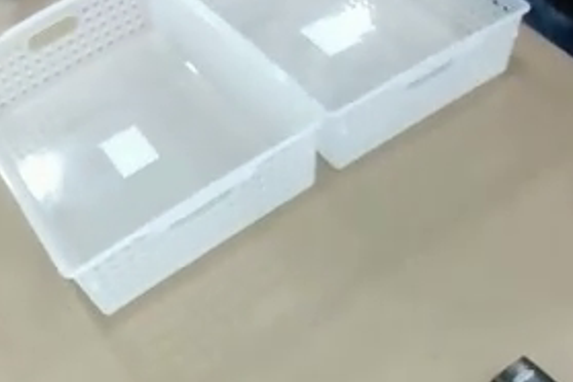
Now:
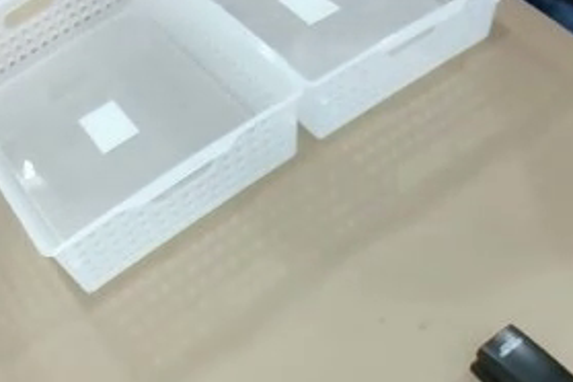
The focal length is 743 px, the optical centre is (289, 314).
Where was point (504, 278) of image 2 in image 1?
[517, 310]
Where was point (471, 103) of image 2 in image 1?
[488, 137]
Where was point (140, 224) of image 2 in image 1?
[160, 249]
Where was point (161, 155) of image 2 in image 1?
[181, 180]
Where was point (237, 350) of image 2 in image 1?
[252, 375]
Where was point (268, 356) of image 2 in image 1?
out of view
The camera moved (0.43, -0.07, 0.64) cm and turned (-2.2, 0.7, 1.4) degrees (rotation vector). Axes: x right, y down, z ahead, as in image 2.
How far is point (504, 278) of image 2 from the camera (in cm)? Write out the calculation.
Match in image 1: (517, 310)
Lens distortion: too large to triangulate
Estimated depth: about 49.8 cm
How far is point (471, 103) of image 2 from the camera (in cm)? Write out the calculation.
Match in image 1: (488, 137)
Lens distortion: too large to triangulate
Estimated depth: about 57.4 cm
